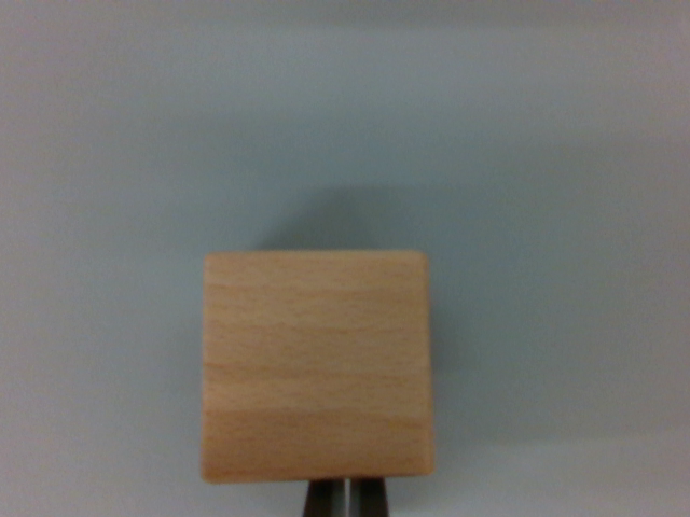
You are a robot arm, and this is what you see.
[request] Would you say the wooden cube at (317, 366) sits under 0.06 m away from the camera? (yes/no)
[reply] No
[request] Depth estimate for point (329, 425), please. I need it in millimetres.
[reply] Depth: 112 mm.
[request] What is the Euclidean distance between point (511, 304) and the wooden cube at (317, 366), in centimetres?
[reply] The distance is about 7.7 cm.
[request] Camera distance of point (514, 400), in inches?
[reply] 6.8 in from the camera.
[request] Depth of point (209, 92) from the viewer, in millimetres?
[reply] It's 168 mm away.
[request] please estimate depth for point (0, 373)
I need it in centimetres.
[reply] Point (0, 373) sits about 15.8 cm away.
